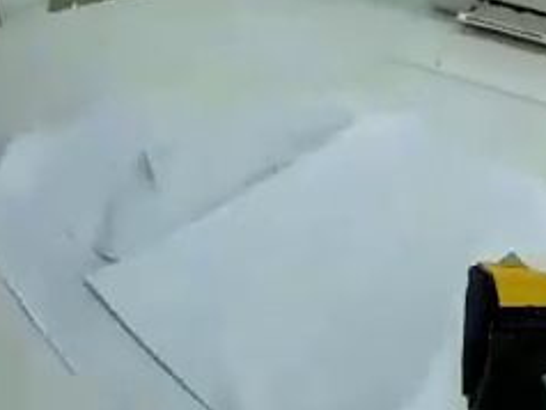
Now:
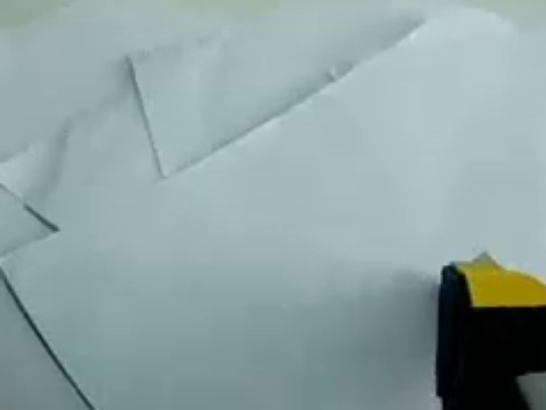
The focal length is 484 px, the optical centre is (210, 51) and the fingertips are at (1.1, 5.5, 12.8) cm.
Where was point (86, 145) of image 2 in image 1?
[125, 217]
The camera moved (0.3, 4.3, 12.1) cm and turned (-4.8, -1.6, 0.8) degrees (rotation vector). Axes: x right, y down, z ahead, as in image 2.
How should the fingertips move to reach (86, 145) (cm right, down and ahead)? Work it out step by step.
In image 1: (125, 217)
Lens distortion: small
Corrected for the turn = (125, 217) rotated by (4.8, 1.6, -0.8) degrees = (143, 173)
Shift in x = 143 - 86 = 57 px
Pixels from centre = 143 - 210 = -67 px
Depth = (focal length · move right - pixels from centre · move ahead) / shift = (484 · 0.3 - (-67) · 12.1) / 57 = (145.2 - (-810.7)) / 57 = 955.9 / 57 = 16.8 cm
Right of the camera ≈ -4.5 cm
Down from the camera ≈ 3.4 cm
Offset = (right, down, depth) - fingertips = (-4.5, 3.4, 16.8) - (1.1, 5.5, 12.8) = (-5.6, -2.1, 4.0) cm
Between the fingers? no
